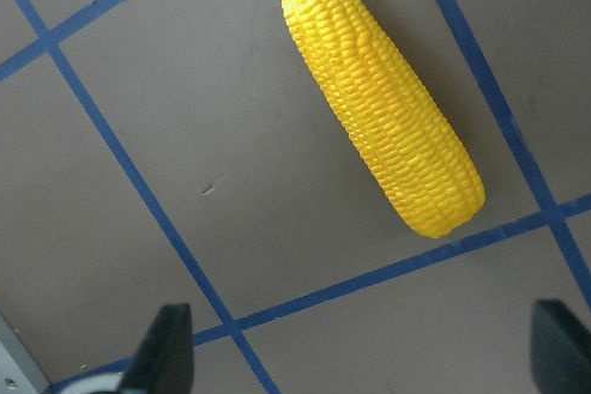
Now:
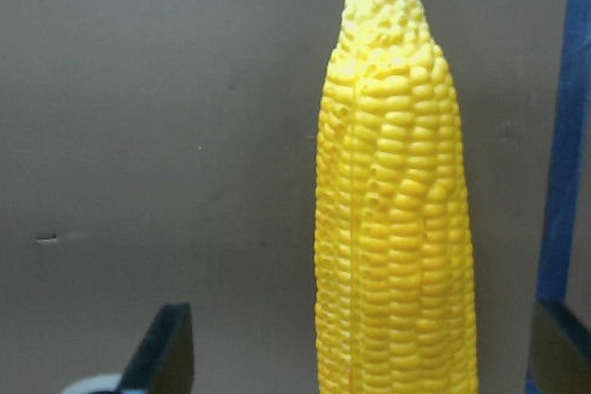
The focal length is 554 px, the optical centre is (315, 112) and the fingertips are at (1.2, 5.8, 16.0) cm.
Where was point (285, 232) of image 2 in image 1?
[321, 114]
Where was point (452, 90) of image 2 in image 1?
out of view
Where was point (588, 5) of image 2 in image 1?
out of view
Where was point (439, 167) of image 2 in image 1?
[356, 28]
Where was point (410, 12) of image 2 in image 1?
out of view
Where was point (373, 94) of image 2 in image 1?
[304, 12]
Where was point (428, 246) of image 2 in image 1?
[372, 68]
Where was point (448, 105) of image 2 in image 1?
out of view
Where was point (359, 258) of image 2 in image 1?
[344, 94]
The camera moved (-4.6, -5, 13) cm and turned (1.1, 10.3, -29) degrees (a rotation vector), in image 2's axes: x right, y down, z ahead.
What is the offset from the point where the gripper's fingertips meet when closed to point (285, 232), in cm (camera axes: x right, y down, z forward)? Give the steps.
Same point in image 1: (321, 114)
Lens distortion: small
Corrected for the turn = (321, 114) rotated by (-1.1, -10.3, 29) degrees = (220, 102)
Disparity in y = 102 - 232 = -130 px
Pixels from centre = 102 - 112 = -10 px
Depth = (focal length * move down - pixels from centre * move ahead) / disparity = (554 * (-5) - (-10) * 13) / (-130) = (-2770 - (-130)) / (-130) = -2640 / (-130) = 20.3 cm
Right of the camera = (x - centre x) * depth / focal length = (285 - 315) * 20.3 / 554 = -1.1 cm
Down from the camera = (y - centre y) * depth / focal length = (232 - 112) * 20.3 / 554 = 4.4 cm
Offset = (right, down, depth) - fingertips = (-1.1, 4.4, 20.3) - (1.2, 5.8, 16.0) = (-2.3, -1.4, 4.3) cm
Between the fingers? no
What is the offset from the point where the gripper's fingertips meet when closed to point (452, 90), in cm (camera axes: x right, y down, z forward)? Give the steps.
Same point in image 1: out of view, so can't triangulate
Depth by eye ≈ 16.0 cm
Right of the camera = (x - centre x) * depth / focal length = (452 - 315) * 16.0 / 554 = 4.0 cm
Down from the camera = (y - centre y) * depth / focal length = (90 - 112) * 16.0 / 554 = -0.6 cm
Offset = (right, down, depth) - fingertips = (4.0, -0.6, 16.0) - (1.2, 5.8, 16.0) = (2.8, -6.4, 0.0) cm
Between the fingers? no
